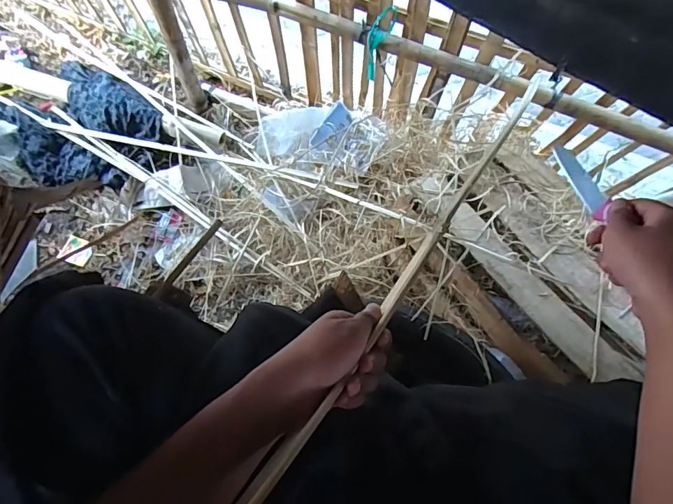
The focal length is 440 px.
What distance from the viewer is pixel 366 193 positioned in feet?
3.705

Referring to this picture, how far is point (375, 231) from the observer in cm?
111.0

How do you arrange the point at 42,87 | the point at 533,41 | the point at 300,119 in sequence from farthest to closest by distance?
1. the point at 42,87
2. the point at 300,119
3. the point at 533,41

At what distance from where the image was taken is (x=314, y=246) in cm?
108.6

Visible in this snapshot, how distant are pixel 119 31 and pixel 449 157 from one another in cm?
116.9

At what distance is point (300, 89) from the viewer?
4.482 feet

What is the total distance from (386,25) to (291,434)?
0.851m

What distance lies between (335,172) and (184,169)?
17.49 inches

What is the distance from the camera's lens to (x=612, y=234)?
403mm

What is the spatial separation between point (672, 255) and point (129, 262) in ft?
3.880

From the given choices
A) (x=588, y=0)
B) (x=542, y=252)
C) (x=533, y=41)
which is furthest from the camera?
(x=542, y=252)

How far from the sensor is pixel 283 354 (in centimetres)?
34.6

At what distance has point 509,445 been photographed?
0.401 meters

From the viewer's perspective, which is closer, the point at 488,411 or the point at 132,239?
the point at 488,411

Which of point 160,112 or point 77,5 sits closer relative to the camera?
point 160,112

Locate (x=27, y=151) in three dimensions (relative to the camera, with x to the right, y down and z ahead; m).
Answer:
(-0.846, -0.277, 1.184)

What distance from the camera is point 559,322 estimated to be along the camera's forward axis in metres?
0.772

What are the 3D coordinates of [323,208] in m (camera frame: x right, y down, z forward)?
(-0.036, -0.117, 1.163)

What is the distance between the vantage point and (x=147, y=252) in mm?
1206

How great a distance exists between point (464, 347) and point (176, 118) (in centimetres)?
97.9

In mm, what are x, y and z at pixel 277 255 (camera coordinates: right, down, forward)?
(-158, 8, 1173)

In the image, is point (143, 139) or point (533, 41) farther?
point (143, 139)

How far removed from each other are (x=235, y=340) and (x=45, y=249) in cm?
103.1
